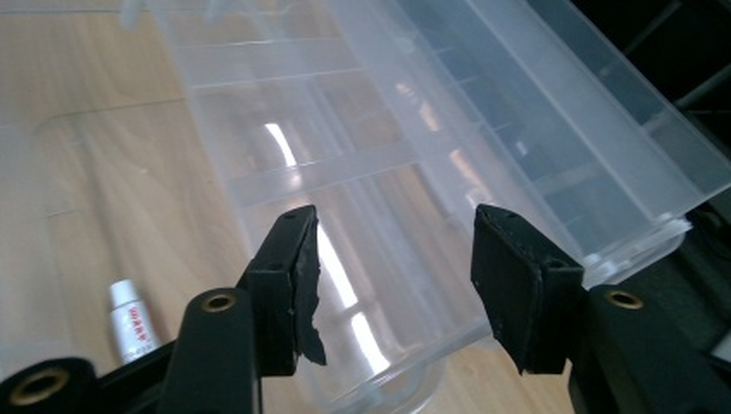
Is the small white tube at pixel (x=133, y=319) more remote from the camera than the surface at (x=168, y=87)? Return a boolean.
false
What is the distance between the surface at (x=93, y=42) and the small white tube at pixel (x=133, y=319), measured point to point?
11.2 inches
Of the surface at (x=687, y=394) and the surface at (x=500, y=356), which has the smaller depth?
the surface at (x=687, y=394)
